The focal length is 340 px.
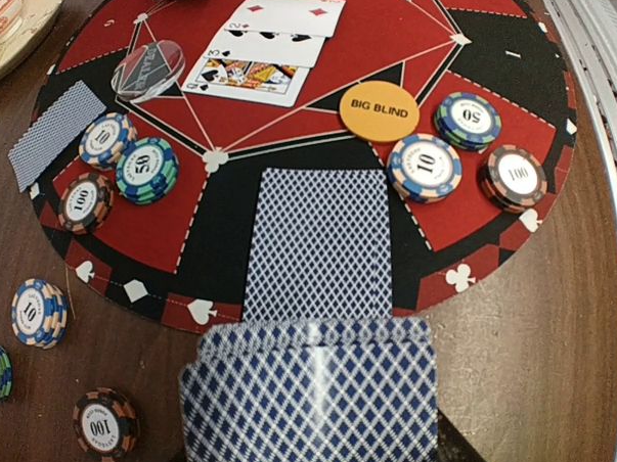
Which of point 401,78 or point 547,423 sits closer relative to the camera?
point 547,423

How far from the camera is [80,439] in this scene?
0.137 meters

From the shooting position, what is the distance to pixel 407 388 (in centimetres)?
6.7

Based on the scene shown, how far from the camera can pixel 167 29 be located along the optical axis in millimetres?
252

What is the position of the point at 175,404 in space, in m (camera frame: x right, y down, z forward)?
(-0.069, 0.088, 0.152)

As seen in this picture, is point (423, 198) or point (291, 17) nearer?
point (423, 198)

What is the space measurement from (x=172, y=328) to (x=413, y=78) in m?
0.214

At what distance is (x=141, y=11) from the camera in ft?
0.886

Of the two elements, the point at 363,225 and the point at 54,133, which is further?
the point at 54,133

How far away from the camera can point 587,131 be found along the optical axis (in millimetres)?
191

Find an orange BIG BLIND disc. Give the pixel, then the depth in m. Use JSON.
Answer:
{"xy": [380, 112], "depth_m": 0.195}

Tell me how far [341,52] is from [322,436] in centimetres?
23.3

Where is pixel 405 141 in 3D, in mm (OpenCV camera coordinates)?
(53, -49, 180)

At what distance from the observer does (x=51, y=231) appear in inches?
7.50

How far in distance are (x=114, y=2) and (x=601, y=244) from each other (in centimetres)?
49.8

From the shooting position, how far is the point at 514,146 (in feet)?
0.574

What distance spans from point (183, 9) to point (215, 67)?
10.9cm

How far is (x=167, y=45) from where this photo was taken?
0.760ft
